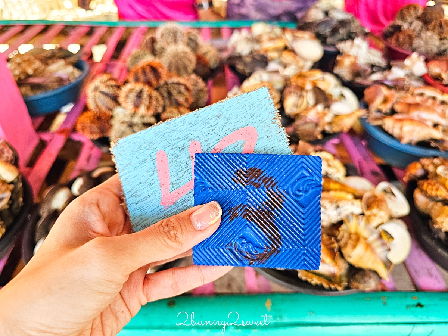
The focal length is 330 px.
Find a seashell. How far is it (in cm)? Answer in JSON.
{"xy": [363, 246], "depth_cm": 58.2}
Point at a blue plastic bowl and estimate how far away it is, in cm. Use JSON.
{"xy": [56, 95], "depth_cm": 91.1}
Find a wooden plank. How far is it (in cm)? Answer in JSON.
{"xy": [68, 122], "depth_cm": 92.8}
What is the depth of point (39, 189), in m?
0.741
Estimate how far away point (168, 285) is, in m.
0.594
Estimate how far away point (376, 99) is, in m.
0.871
